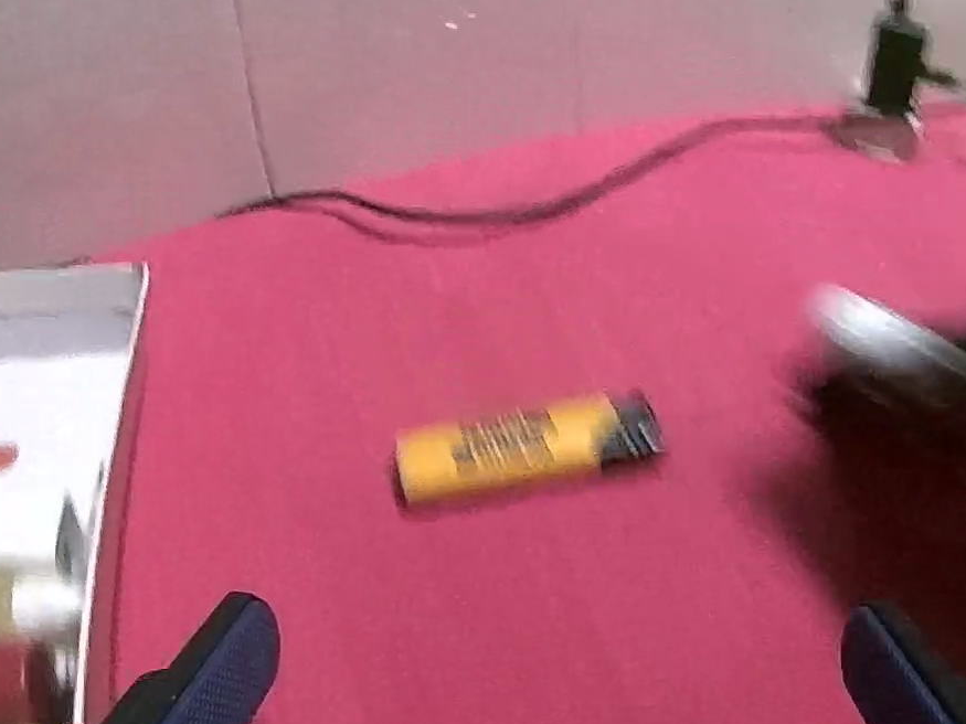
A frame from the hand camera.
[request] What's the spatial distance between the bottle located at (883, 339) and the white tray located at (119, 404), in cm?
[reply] approx. 24.0 cm
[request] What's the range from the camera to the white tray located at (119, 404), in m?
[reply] approx. 0.181 m
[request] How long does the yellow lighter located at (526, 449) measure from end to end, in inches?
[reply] approx. 3.2 in
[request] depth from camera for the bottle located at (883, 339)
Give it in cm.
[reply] approx. 19.6 cm
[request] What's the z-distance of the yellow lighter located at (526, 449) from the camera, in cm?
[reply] approx. 20.1 cm
